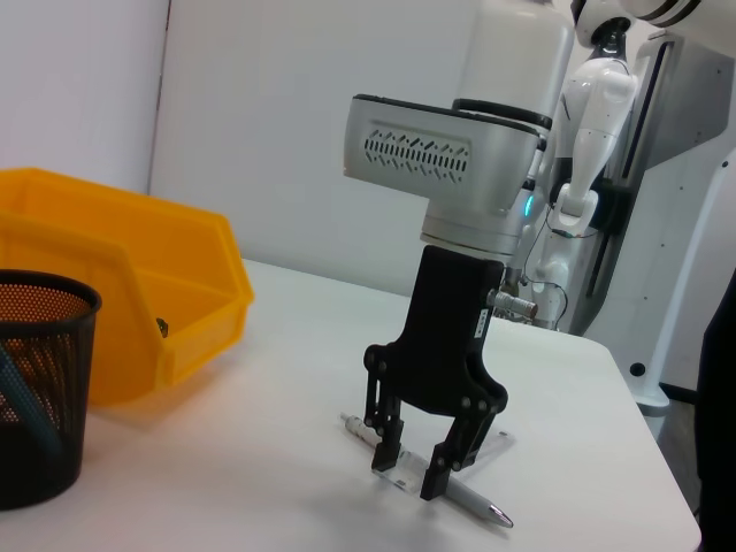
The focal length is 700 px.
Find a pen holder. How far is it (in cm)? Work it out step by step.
Pixel: (47, 309)
Endpoints: (50, 275), (50, 498)
Span in the image = 498 - 275 = 223 px
Physical span ≈ 12.4 cm
Distance = focal length * physical span / span in the image = 700 * 12.4 / 223 = 38.9 cm
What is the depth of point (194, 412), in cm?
49.9
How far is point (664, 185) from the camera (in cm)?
194.8
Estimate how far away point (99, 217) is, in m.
0.582
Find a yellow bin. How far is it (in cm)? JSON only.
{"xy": [159, 259], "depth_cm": 57.7}
